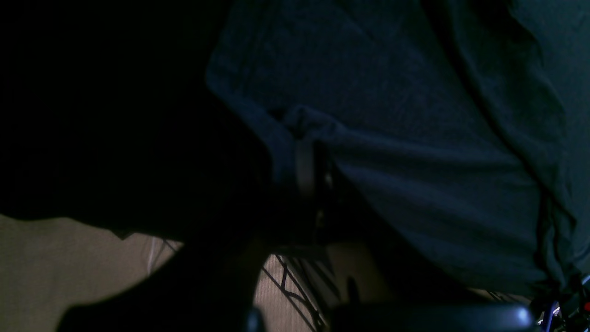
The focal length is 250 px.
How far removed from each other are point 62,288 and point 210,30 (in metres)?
1.078

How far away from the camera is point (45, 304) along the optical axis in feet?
2.553

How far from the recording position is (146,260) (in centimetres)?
86.5

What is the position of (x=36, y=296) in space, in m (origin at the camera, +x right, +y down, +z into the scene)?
(-0.826, 0.401, 0.766)

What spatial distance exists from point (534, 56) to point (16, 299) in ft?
4.252

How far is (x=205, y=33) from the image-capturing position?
0.121 metres

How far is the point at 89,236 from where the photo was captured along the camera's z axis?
31.18 inches

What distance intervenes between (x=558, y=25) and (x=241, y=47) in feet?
0.960

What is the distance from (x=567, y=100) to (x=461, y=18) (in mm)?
169

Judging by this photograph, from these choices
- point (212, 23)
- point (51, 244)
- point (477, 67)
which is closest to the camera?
point (212, 23)

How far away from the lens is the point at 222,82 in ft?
0.405

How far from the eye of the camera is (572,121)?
0.816 feet

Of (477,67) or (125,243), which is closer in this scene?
(477,67)

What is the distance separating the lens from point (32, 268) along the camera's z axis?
2.463 ft

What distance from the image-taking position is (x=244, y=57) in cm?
12.6

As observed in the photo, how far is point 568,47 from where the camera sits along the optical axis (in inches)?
9.01

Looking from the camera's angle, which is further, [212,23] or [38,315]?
[38,315]

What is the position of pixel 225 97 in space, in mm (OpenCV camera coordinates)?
(-36, -34, 121)

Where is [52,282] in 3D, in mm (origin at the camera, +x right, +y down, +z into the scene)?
(-782, 360, 776)

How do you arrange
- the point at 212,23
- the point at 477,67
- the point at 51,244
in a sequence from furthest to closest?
the point at 51,244 → the point at 477,67 → the point at 212,23

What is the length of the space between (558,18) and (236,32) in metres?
0.294

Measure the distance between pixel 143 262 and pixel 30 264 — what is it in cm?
30.6

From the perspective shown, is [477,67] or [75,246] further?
[75,246]
